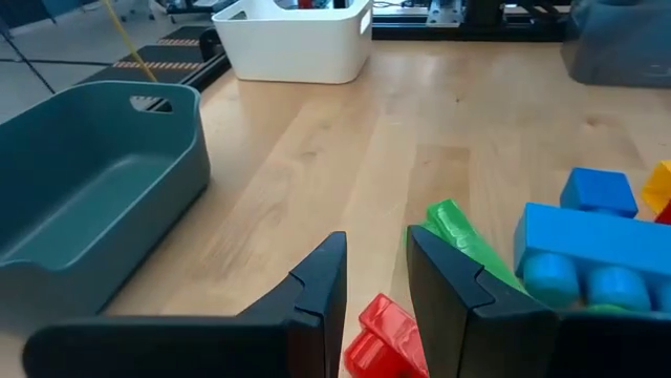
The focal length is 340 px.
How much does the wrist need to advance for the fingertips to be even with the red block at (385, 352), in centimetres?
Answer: 2.8 cm or so.
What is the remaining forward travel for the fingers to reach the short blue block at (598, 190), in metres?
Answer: Close to 0.111 m.
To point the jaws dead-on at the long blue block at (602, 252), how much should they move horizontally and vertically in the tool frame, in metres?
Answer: It's 0.135 m to the right and 0.039 m down in the gripper's frame.
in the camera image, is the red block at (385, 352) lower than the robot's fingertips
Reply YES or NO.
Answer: YES.
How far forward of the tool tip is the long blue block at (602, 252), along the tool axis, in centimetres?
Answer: 6.7 cm more.
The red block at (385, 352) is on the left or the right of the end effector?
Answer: Easy: right.
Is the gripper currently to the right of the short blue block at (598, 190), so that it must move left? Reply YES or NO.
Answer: NO
